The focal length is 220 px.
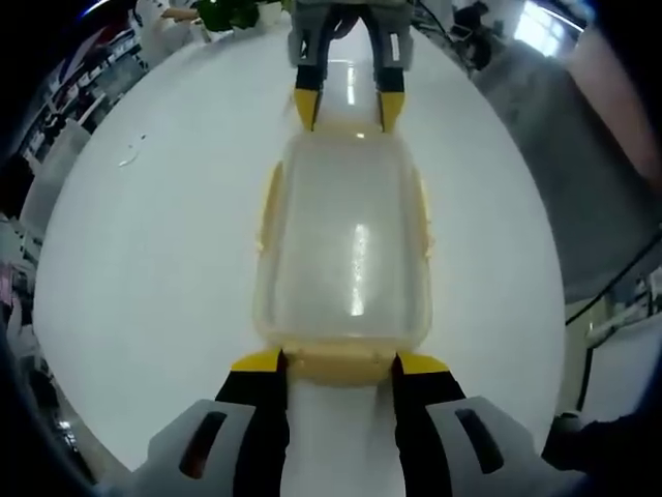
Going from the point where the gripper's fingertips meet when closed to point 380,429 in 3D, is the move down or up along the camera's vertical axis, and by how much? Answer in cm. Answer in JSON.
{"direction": "down", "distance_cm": 7.3}

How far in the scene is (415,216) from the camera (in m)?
0.15

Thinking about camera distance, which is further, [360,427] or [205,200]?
[205,200]

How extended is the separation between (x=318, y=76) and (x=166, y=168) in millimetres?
202

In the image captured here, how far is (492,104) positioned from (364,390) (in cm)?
46.4

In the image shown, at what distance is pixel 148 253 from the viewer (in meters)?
0.15

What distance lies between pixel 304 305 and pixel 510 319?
0.17 meters

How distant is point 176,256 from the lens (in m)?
0.15

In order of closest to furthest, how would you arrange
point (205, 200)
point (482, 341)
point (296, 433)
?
point (296, 433) → point (482, 341) → point (205, 200)

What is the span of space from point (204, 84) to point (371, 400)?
52.0cm

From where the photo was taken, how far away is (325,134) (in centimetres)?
18.5

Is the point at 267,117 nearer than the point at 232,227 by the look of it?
No

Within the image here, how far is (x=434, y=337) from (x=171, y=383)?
8.31 inches

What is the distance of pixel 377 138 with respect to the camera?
184mm

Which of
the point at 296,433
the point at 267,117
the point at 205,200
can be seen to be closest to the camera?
the point at 296,433

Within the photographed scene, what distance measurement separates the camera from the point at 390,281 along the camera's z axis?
14.0cm

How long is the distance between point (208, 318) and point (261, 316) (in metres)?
0.05

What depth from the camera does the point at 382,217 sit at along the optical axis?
0.15m

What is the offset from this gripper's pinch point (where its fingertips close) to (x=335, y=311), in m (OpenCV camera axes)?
(0.001, -0.012, 0.009)

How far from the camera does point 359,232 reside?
0.494ft

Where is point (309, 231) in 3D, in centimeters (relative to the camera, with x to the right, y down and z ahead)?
(-1.9, -1.2, 15.1)

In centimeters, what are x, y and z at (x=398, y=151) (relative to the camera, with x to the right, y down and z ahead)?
(5.5, -8.7, 17.9)

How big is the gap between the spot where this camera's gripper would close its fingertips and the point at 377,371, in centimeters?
3.5

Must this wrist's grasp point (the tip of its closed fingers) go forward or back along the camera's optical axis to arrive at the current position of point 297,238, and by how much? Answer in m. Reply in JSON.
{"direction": "forward", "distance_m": 0.024}

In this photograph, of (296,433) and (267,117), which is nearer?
(296,433)

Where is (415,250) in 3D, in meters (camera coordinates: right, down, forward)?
(0.054, 0.001, 0.147)

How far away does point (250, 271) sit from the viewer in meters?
0.15
